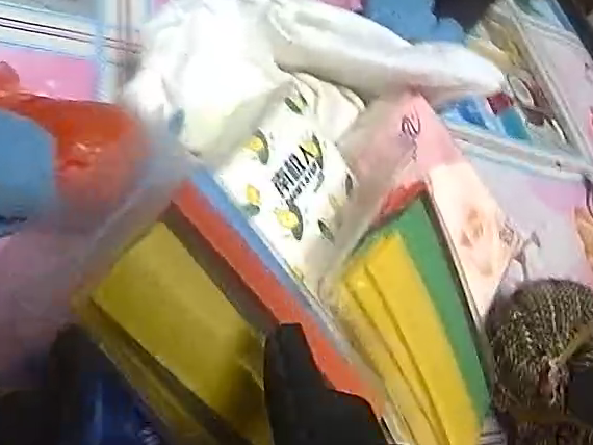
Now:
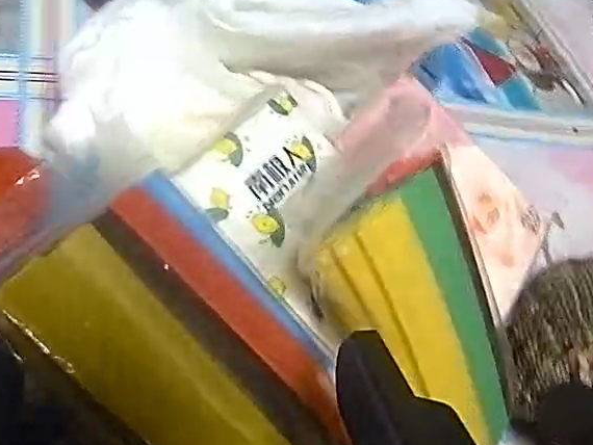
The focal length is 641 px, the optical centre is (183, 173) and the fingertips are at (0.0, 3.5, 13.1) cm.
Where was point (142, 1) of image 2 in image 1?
out of view
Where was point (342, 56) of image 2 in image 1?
[384, 84]
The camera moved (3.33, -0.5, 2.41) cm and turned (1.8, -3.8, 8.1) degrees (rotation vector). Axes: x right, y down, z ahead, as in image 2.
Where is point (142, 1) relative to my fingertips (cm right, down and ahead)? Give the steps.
Match in image 1: out of view, so can't triangulate
Depth by eye ≈ 19.3 cm
Right of the camera = (x - centre x) · depth / focal length = (142 - 183) · 19.3 / 641 = -1.2 cm
Down from the camera = (y - centre y) · depth / focal length = (1 - 173) · 19.3 / 641 = -5.2 cm
Offset = (right, down, depth) - fingertips = (-1.2, -5.2, 19.3) - (0.0, 3.5, 13.1) = (-1.2, -8.7, 6.2) cm
Between the fingers? no
